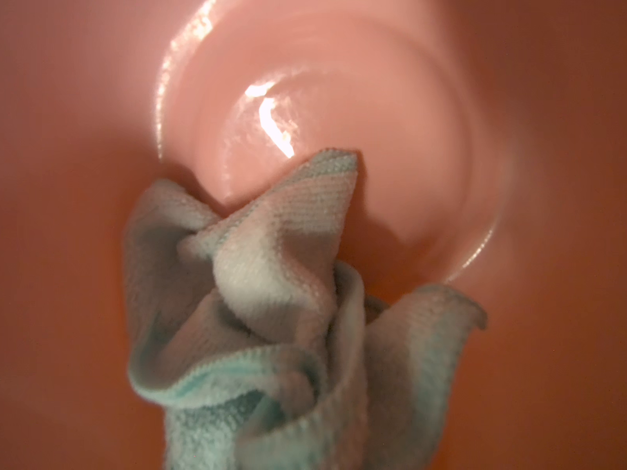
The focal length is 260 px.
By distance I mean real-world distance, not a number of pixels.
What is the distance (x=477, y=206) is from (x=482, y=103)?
0.038m

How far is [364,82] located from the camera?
87 millimetres

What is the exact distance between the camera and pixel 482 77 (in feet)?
0.282

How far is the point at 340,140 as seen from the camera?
0.095m

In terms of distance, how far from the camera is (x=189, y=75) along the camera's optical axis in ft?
0.280

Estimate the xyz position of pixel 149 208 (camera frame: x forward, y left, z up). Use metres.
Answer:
(0.094, 0.060, 0.009)

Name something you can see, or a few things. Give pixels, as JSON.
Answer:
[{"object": "mint terry cloth", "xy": [254, 306]}]

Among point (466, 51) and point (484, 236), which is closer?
point (466, 51)

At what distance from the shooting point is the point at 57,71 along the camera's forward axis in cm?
6.9

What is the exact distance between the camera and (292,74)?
86 mm

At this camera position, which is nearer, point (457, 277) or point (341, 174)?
point (341, 174)

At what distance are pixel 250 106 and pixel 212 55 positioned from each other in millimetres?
18

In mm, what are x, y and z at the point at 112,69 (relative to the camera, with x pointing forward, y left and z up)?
(78, 62, 47)

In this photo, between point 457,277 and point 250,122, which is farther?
point 457,277

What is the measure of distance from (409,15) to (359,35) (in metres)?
0.015

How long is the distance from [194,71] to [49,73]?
37 millimetres

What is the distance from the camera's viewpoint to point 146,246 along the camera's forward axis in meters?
0.090

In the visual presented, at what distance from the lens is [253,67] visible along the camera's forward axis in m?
0.085
